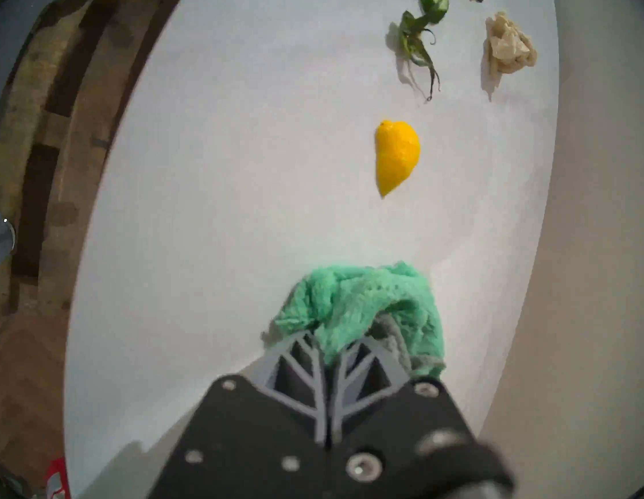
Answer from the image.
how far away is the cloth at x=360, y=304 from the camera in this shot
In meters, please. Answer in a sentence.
The cloth at x=360, y=304 lies at roughly 0.097 meters from the camera.
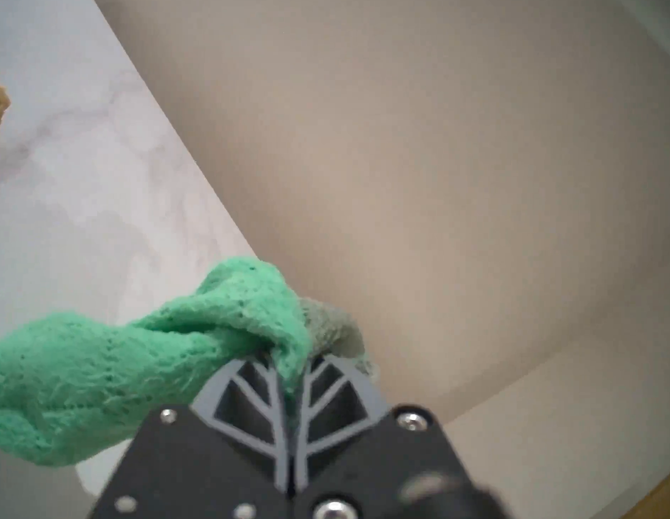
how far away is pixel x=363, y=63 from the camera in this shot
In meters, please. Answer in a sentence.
Pixel x=363, y=63 lies at roughly 0.917 meters from the camera.
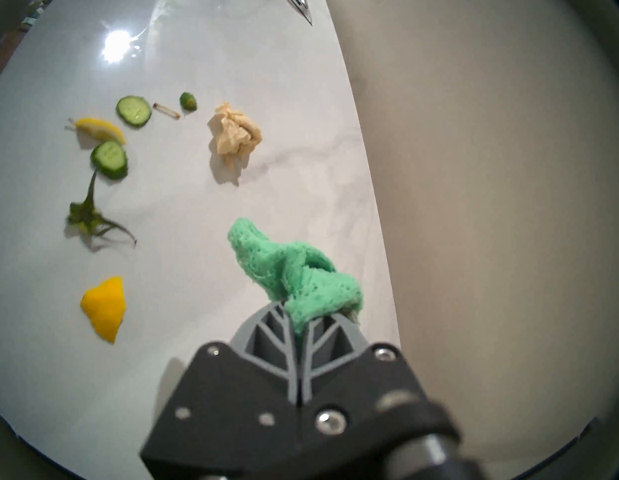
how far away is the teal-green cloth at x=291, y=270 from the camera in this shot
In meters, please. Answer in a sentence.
The teal-green cloth at x=291, y=270 lies at roughly 0.111 meters from the camera.
